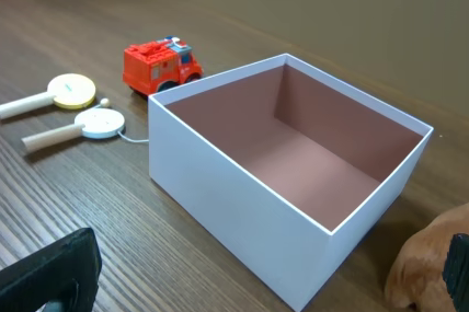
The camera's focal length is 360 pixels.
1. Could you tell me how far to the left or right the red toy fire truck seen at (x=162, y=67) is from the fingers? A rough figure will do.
For the red toy fire truck seen at (x=162, y=67): 14 cm to the left.
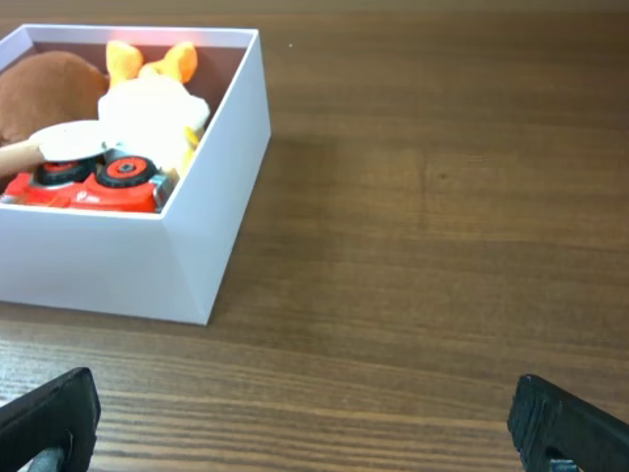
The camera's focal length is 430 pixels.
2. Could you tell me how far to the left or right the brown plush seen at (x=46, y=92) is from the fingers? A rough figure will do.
For the brown plush seen at (x=46, y=92): 18 cm to the left.
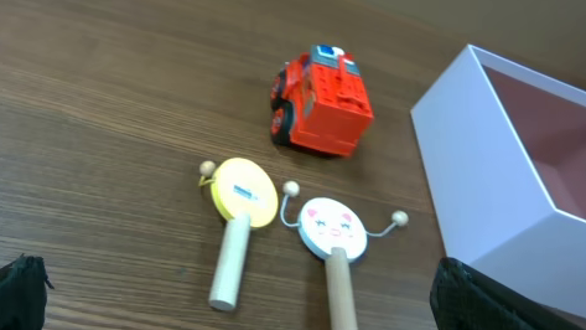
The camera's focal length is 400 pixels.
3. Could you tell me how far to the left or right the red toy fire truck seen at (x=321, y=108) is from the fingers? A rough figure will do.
For the red toy fire truck seen at (x=321, y=108): 6 cm to the right.
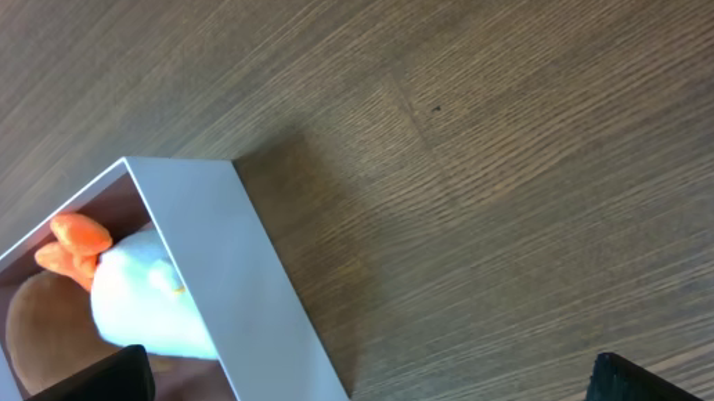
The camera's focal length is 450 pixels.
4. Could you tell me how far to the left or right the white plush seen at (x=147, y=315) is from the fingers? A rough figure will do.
For the white plush seen at (x=147, y=315): 15 cm to the left.
